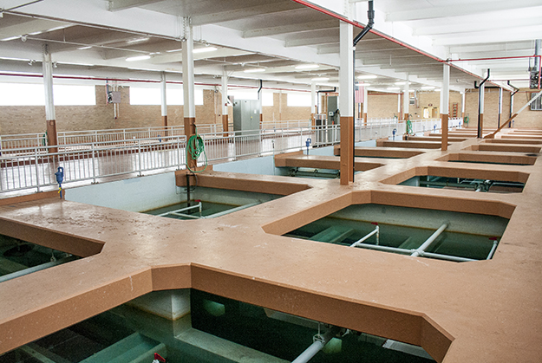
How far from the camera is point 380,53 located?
17.3 meters

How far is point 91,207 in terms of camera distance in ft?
26.7

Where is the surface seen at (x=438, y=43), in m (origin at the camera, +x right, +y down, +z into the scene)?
(5.77, -4.75, 15.17)

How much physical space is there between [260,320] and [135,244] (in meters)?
2.14

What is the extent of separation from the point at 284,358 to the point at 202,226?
222 cm

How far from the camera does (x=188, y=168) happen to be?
1154 cm

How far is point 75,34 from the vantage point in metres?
12.8

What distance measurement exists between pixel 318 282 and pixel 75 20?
304 inches

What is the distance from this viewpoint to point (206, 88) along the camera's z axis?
98.6 ft

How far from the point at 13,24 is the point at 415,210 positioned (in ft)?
36.3

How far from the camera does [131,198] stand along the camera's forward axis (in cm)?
1052

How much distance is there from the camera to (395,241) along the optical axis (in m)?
9.83

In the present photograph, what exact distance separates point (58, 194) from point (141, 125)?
1908 cm

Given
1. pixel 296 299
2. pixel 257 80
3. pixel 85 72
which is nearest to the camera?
pixel 296 299

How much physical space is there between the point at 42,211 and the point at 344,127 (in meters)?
6.32

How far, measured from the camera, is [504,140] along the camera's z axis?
22562 millimetres

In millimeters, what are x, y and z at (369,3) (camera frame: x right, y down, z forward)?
(2166, -3915, 9648)

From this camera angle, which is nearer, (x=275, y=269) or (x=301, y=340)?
(x=275, y=269)

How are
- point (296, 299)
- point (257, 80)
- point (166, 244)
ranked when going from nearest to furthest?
point (296, 299), point (166, 244), point (257, 80)

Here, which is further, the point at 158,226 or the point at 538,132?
the point at 538,132

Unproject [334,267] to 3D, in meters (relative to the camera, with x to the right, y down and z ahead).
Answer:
(0.69, 0.93, 4.78)

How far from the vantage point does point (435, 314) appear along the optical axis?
3.61 m

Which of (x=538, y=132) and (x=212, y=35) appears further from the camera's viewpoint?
(x=538, y=132)
